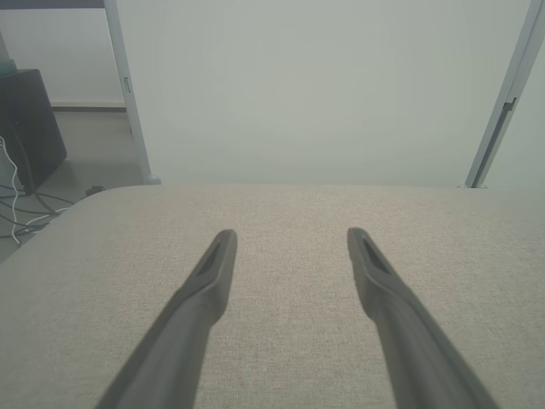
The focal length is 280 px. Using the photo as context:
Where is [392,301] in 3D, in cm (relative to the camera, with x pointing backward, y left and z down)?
(-6.9, -3.1, 2.6)

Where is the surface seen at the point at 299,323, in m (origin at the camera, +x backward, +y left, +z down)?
(-0.248, -0.025, 0.109)

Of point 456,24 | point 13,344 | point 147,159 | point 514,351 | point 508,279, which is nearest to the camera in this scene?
point 514,351

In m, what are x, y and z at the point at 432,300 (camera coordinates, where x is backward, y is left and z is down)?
(-0.263, -0.161, 0.097)

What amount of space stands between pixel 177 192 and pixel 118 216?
0.100 meters

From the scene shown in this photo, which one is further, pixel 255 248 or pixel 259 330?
pixel 255 248

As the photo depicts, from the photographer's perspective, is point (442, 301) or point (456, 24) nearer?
point (442, 301)

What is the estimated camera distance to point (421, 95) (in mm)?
716

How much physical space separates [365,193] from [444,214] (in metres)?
0.129

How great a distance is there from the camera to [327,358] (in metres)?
0.221

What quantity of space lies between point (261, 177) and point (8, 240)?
975 mm

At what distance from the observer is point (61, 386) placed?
21.3 centimetres

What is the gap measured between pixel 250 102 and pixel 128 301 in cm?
60.1

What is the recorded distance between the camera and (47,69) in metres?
2.456

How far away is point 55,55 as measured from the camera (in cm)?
233.8

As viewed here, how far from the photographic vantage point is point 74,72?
244.7 cm

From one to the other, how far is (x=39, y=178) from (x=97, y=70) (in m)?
1.497

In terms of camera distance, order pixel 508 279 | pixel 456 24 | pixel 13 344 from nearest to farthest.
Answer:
1. pixel 13 344
2. pixel 508 279
3. pixel 456 24

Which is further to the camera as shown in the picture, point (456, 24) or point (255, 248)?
point (456, 24)

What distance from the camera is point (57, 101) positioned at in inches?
105.24

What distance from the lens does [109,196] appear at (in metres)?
0.505

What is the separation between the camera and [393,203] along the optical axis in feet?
1.446

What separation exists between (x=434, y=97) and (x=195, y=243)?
72.5cm
